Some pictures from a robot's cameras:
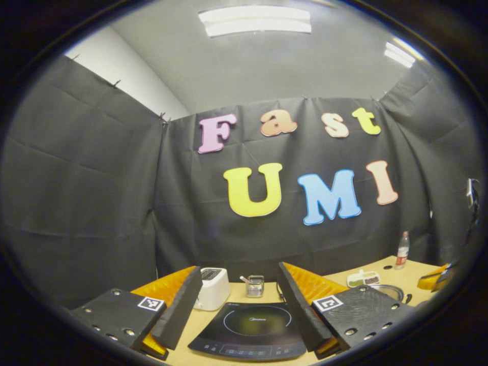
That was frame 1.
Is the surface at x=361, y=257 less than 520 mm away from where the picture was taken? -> No
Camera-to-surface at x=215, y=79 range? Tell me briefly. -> Looks like 1952 mm.
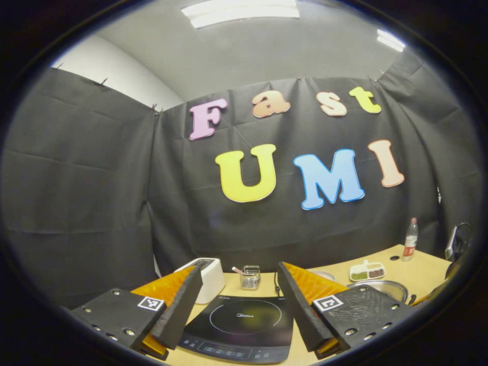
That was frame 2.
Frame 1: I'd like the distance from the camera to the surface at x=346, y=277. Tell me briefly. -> Roughly 622 mm.
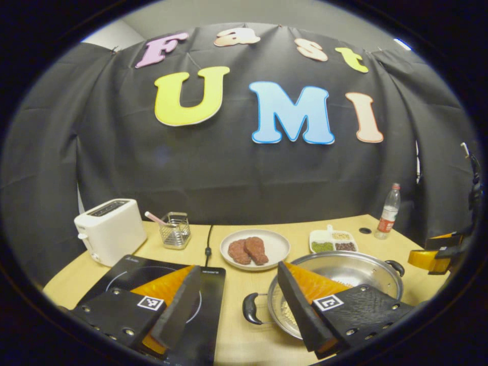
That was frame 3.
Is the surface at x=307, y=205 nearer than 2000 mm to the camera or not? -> Yes
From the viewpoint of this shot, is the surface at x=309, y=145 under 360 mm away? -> No
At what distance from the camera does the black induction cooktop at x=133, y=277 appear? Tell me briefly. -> Estimated at 249 mm.
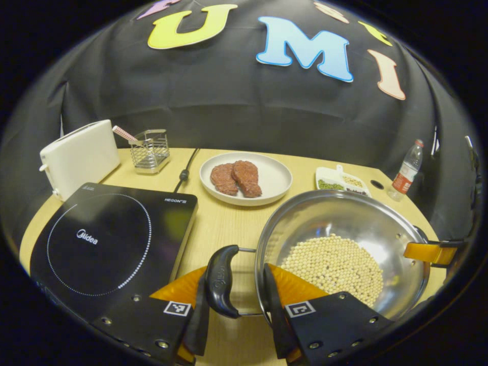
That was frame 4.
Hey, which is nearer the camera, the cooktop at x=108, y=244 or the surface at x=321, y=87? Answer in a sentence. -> It looks like the cooktop at x=108, y=244 is nearer.
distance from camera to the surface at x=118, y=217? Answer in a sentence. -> It's roughly 183 mm from the lens.
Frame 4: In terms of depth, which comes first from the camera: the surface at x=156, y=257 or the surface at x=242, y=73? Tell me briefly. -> Looks like the surface at x=156, y=257.
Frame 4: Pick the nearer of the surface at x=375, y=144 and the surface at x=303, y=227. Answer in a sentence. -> Pretty sure it's the surface at x=303, y=227.
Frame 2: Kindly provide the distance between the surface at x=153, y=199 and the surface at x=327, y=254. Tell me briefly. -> Straight line: 1172 mm.
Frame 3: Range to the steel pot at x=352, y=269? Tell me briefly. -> 279 mm.
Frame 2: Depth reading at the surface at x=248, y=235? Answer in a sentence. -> It's about 860 mm away.
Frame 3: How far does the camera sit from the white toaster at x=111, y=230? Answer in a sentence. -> It's about 329 mm away.
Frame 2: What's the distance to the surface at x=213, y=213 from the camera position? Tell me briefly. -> Looks like 914 mm.
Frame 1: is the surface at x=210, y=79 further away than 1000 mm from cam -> Yes
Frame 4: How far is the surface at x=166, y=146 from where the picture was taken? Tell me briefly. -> Close to 435 mm.
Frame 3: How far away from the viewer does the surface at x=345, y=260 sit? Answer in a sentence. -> The depth is 300 mm.
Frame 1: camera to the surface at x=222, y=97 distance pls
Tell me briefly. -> 2324 mm from the camera.
